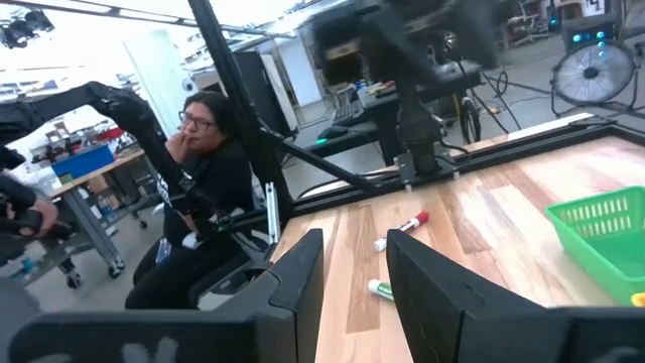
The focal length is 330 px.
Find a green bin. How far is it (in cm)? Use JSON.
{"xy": [599, 221], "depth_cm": 41.5}
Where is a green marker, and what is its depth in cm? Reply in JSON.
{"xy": [379, 287], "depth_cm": 46.0}
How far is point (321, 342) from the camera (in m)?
0.426
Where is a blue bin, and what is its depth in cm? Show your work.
Pixel: (84, 162)
Edges: (57, 174), (110, 152)
Span in pixels = √((110 - 57)² + (174 - 152)²) = 57 px
Physical span ≈ 54.3 cm
Depth = focal length × physical span / span in pixels = 330 × 54.3 / 57 = 314.4 cm
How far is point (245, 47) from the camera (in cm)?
454.8
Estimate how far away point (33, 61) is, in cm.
384.5
